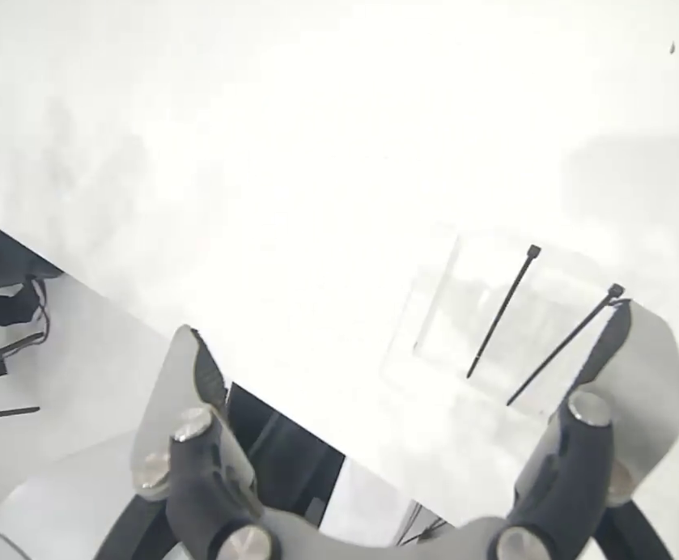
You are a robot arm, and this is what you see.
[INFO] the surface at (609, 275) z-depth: 16.5 centimeters
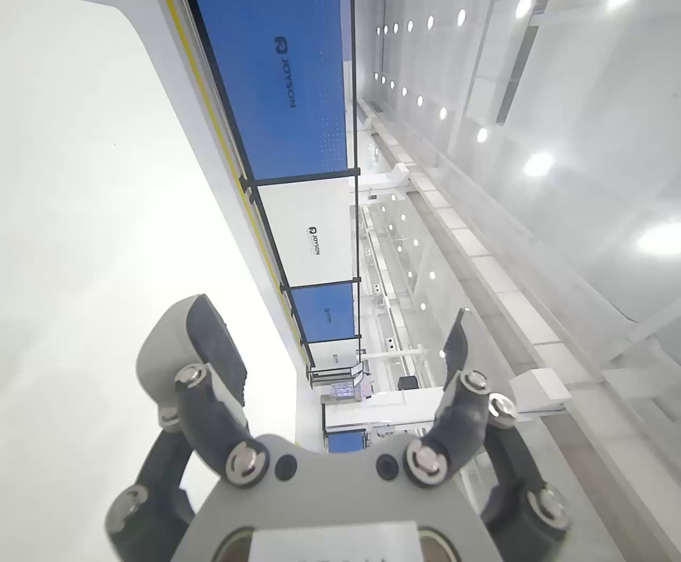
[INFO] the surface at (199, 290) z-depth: 36.3 centimeters
